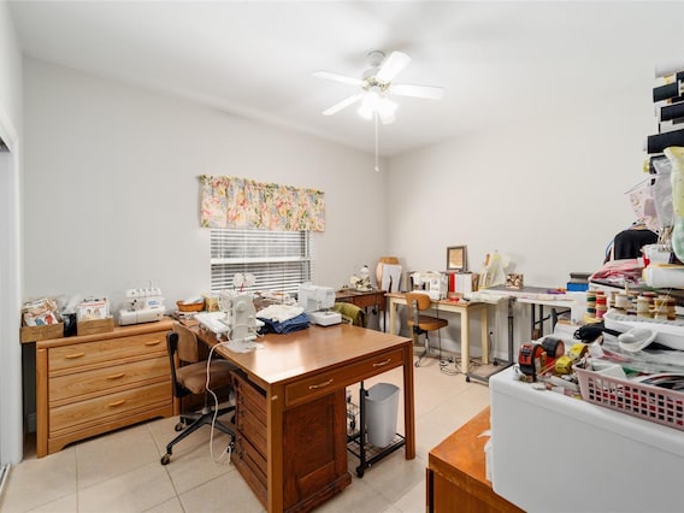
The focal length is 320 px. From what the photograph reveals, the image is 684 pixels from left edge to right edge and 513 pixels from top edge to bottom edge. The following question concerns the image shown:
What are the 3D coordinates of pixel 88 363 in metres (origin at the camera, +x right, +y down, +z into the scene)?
(-1.81, 0.76, 2.39)

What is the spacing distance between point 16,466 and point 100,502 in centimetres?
80

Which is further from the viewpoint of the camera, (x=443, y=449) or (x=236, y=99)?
(x=236, y=99)

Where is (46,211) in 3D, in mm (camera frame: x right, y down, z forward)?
(-2322, -356, 2646)

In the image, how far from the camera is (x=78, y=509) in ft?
5.83

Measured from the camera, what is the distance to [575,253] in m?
3.26

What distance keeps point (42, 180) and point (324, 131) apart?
9.00 ft

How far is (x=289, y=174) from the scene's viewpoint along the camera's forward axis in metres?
4.01

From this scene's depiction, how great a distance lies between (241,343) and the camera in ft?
6.57

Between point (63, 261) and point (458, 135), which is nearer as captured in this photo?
point (63, 261)

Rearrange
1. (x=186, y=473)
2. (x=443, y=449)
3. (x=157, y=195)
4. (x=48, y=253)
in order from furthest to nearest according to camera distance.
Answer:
(x=157, y=195)
(x=48, y=253)
(x=186, y=473)
(x=443, y=449)

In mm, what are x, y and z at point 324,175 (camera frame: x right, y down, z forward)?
(-223, -1092, 4360)

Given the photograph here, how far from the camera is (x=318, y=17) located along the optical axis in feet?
6.80

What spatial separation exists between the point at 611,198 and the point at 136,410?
4574 mm

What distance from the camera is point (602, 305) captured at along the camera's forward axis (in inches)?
58.5

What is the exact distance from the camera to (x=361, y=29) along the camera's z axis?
7.11 feet

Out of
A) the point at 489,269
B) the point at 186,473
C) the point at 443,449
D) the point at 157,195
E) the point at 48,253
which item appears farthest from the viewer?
the point at 489,269

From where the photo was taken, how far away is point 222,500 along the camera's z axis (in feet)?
5.87

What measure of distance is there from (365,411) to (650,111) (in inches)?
139

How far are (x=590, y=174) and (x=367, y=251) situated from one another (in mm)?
2813

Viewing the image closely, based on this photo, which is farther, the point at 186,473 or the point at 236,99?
the point at 236,99

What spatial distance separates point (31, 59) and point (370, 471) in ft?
12.7

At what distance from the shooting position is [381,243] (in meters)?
5.06
